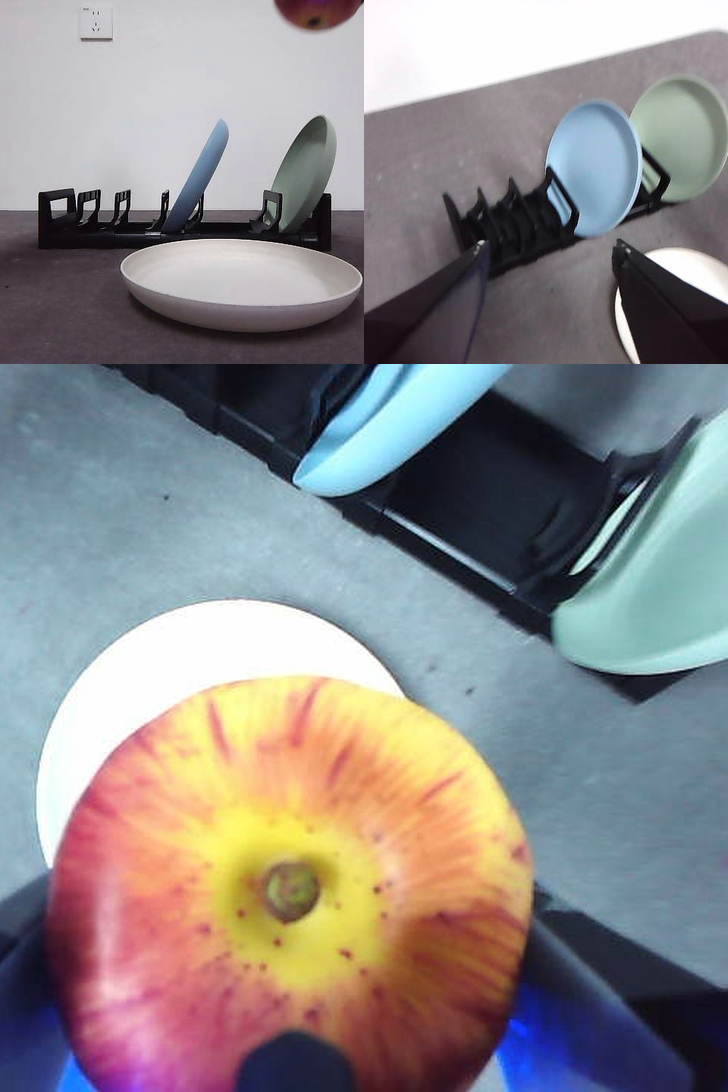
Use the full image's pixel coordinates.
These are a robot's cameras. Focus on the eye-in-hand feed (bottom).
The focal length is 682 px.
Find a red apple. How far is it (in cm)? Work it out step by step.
Location: (289, 888)
Opposite edges: (54, 883), (531, 883)
Span in the image = 531 - 54 = 477 px
Physical span ~ 6.5 cm
Distance from the camera = focal length * physical span / span in the image = 682 * 6.5 / 477 = 9.3 cm
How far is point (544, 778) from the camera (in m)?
0.375
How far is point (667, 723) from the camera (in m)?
0.381
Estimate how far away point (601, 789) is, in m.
0.373
